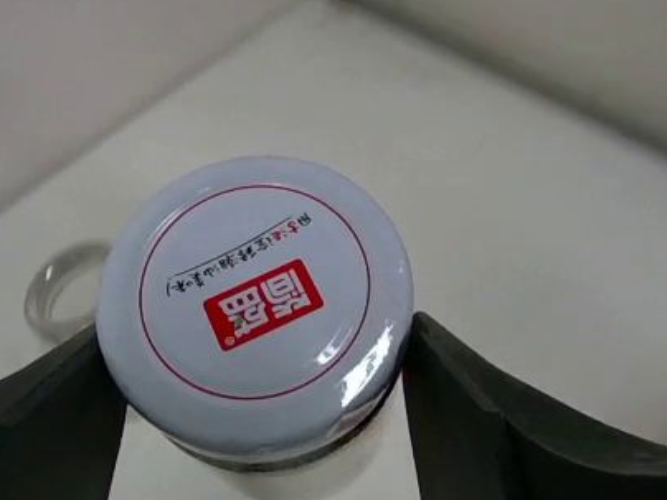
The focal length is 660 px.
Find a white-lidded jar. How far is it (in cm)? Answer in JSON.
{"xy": [256, 306], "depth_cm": 11.9}
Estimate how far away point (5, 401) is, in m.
0.094
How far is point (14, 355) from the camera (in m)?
0.504
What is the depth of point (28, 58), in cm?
57.5
